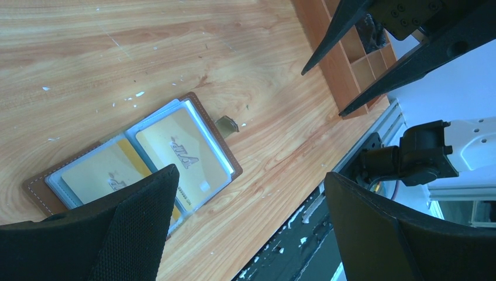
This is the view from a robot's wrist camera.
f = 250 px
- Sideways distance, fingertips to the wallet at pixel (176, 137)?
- Close to 0.072 m left.
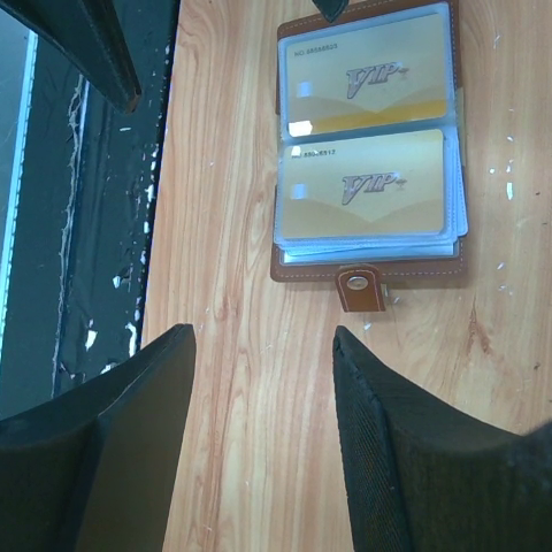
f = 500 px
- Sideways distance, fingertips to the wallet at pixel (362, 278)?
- Close to 0.048 m right.
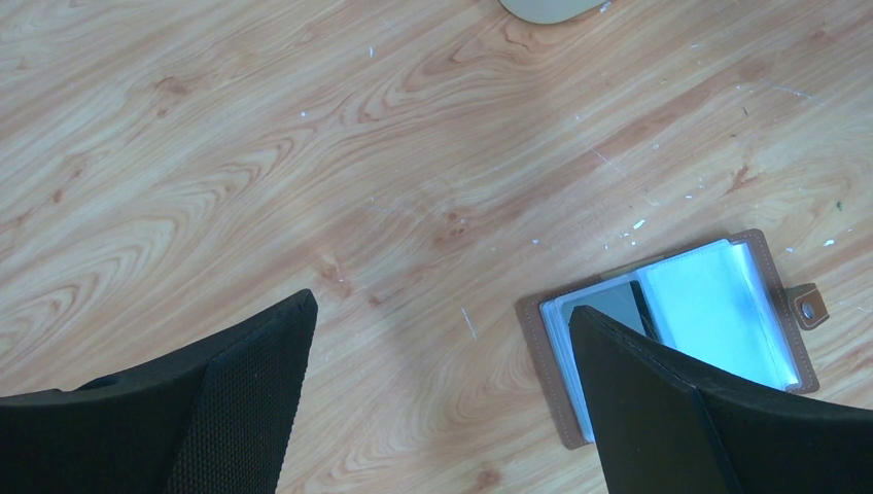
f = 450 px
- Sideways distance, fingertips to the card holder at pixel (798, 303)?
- Close to 0.208 m right.
